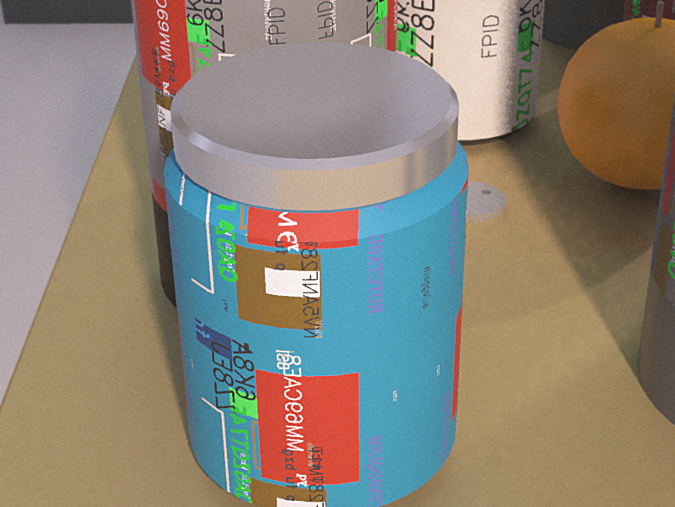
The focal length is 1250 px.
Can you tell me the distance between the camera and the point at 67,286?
1.522ft

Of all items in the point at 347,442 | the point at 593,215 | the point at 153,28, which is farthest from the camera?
the point at 593,215

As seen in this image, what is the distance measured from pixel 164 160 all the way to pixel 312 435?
125mm

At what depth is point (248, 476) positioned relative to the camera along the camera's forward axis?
35.1 centimetres

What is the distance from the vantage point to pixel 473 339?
1.418 feet

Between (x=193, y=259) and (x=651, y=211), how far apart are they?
9.62 inches

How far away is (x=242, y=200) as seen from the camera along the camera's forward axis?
306 mm

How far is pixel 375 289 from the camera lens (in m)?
0.315

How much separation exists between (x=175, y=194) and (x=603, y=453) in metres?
0.156

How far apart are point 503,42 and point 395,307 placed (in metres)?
0.239

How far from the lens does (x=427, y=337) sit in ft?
1.095

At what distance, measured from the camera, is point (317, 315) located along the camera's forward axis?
0.315 meters

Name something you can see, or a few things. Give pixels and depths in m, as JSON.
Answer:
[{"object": "jar", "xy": [318, 271], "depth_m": 0.308}]

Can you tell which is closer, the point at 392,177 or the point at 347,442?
the point at 392,177

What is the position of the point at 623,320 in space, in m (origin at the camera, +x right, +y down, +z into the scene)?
(0.101, 0.024, 0.440)

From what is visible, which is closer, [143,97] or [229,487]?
[229,487]

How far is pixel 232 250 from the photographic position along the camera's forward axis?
0.312 meters

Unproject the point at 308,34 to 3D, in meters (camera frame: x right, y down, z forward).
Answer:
(-0.009, -0.066, 0.379)
